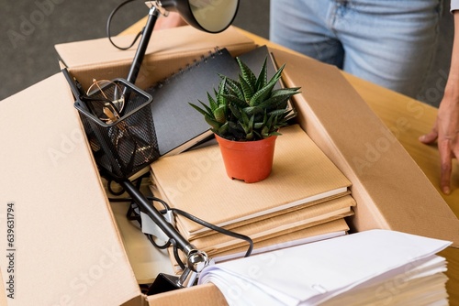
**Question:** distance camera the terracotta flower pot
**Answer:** Roughly 33.1 inches.

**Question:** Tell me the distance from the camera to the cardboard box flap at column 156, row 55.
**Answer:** Roughly 39.5 inches.

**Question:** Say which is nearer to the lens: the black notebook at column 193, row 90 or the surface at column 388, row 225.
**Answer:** The surface at column 388, row 225.

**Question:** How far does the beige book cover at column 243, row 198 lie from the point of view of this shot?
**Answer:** Roughly 33.2 inches.

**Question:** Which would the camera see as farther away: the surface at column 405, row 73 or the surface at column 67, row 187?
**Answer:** The surface at column 405, row 73.

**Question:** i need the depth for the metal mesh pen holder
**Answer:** Roughly 34.9 inches.

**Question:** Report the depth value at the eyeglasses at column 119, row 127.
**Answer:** Roughly 34.7 inches.

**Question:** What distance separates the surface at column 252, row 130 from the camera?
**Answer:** Roughly 32.6 inches.

